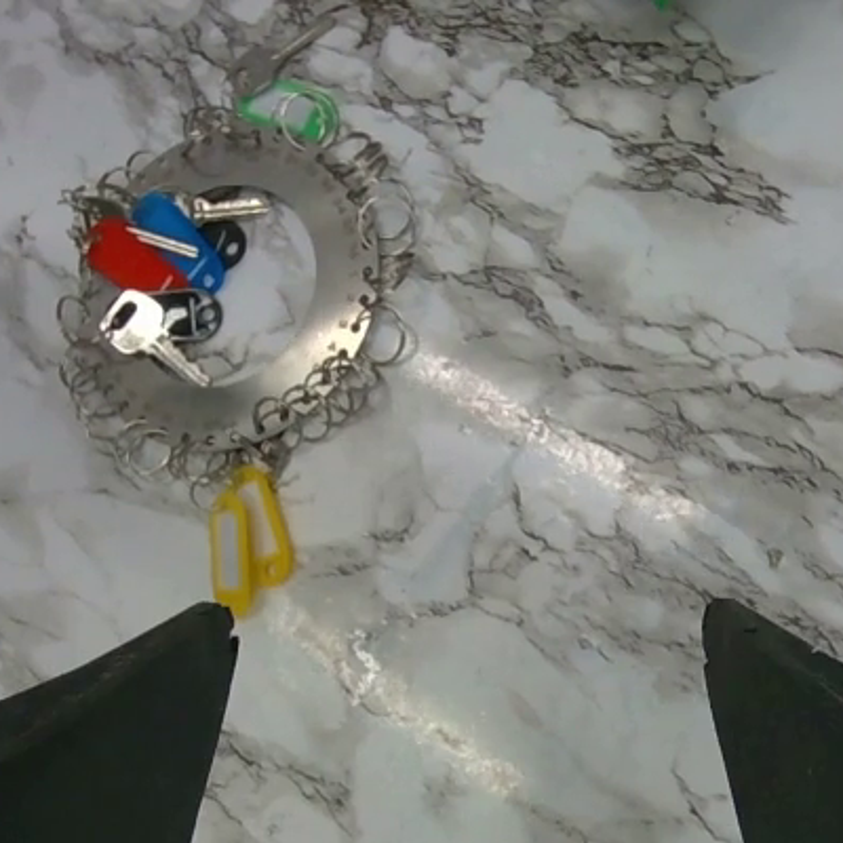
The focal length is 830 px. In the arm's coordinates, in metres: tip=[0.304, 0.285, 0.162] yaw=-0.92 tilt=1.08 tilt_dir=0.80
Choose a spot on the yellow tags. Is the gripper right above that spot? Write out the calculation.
Yellow tags: at (249, 540)
Spot straight below the gripper: (595, 642)
Gap right in the picture ≈ -0.133 m
Gap up in the picture ≈ 0.041 m
Picture right, in the arm's axes = (cos(yaw), sin(yaw)) = (cos(-0.92), sin(-0.92)) = (0.606, -0.796)
Picture up, in the arm's axes = (-sin(yaw), cos(yaw)) = (0.796, 0.606)
Move = gap right × picture right + gap up × picture up = -0.133 × (0.606, -0.796) + 0.041 × (0.796, 0.606) = (-0.048, 0.131) m
Goal = tip + move = (0.304, 0.285) + (-0.048, 0.131) = (0.256, 0.416) m
Distance to move = √((-0.048)² + 0.131²) = 0.140 m
Lined up (within 0.02 m)? 0.140 ≥ 0.02, so no
